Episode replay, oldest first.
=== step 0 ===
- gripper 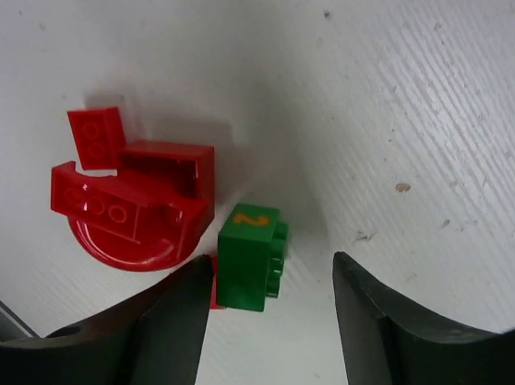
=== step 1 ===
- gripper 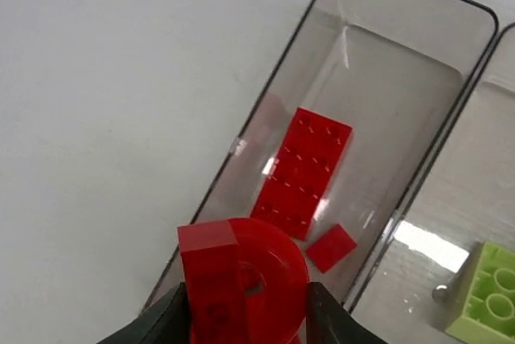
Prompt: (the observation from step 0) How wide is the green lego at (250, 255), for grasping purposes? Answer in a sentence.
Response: From the image, the width of the green lego at (250, 255) is estimated at 25 millimetres.

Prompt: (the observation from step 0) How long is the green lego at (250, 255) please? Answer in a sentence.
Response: Taking its longest dimension, the green lego at (250, 255) measures about 43 millimetres.

